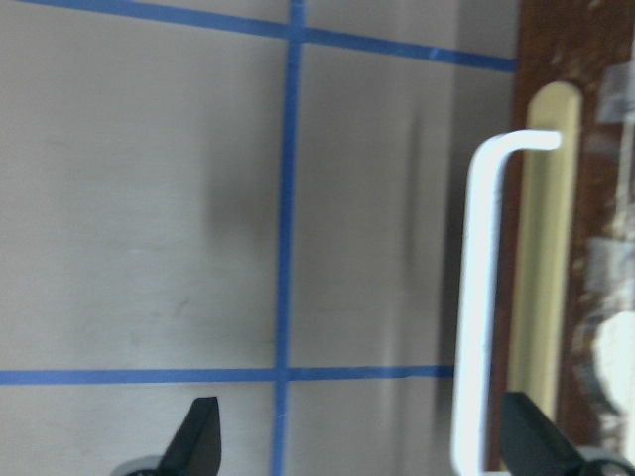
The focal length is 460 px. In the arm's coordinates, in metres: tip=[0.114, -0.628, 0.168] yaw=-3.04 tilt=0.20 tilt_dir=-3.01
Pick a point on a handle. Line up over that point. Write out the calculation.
Handle: at (483, 195)
Spot straight below the gripper: (290, 295)
Gap right in the image ≈ 0.071 m
Gap up in the image ≈ 0.071 m
Image right, in the arm's axes = (cos(yaw), sin(yaw)) = (cos(-3.04), sin(-3.04)) = (-0.995, -0.101)
Image up, in the arm's axes = (-sin(yaw), cos(yaw)) = (0.101, -0.995)
Move = gap right * image right + gap up * image up = 0.071 * (-0.995, -0.101) + 0.071 * (0.101, -0.995) = (-0.063, -0.078) m
Goal = tip + move = (0.114, -0.628) + (-0.063, -0.078) = (0.051, -0.706) m
Distance to move = sqrt((-0.063)^2 + (-0.078)^2) = 0.100 m
Lined up to begin with (within 0.02 m)? 0.100 >= 0.02, so no
